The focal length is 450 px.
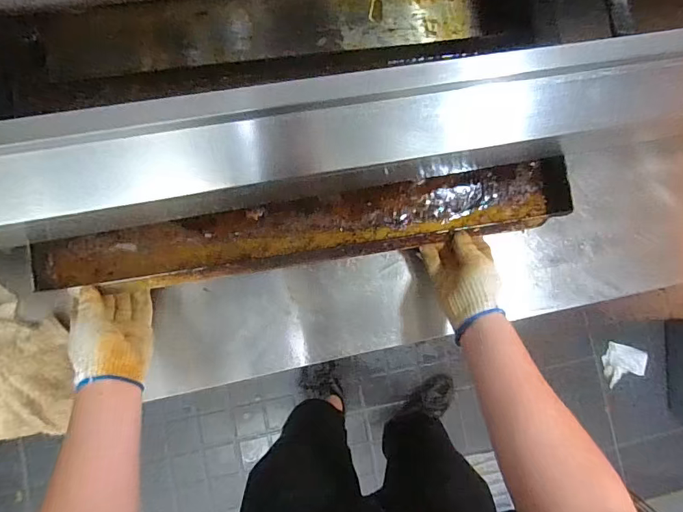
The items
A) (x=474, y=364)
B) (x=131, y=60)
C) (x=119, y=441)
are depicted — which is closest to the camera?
(x=119, y=441)

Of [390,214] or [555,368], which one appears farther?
[555,368]

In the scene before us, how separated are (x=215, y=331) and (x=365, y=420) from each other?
2.680 ft

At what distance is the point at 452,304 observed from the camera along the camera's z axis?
0.563m

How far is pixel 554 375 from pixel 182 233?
127.6 cm

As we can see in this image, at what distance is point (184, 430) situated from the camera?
131.6 cm

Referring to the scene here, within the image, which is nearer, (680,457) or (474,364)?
(474,364)

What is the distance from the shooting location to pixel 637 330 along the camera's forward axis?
4.483 feet

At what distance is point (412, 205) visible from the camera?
653 millimetres

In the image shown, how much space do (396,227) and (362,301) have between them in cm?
11.9

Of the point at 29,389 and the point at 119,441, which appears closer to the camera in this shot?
the point at 119,441

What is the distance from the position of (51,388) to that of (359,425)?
0.916 metres

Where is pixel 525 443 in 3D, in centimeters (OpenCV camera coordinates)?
(18.1, 18.5, 43.3)

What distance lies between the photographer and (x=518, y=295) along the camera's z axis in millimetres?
701

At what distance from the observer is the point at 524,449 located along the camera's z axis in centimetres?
43.1

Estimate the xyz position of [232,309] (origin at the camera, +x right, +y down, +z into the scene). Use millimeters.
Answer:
(-159, 79, 664)

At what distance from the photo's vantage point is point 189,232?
0.633 meters

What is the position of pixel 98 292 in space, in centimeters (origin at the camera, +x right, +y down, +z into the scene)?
(-30.2, 4.6, 57.2)

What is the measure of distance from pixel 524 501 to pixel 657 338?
1.297 meters

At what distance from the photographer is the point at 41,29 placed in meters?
0.631

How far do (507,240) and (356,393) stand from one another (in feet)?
2.647

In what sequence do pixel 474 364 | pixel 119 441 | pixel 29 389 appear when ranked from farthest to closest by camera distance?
pixel 29 389 > pixel 474 364 > pixel 119 441

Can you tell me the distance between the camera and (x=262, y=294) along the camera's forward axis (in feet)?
2.162
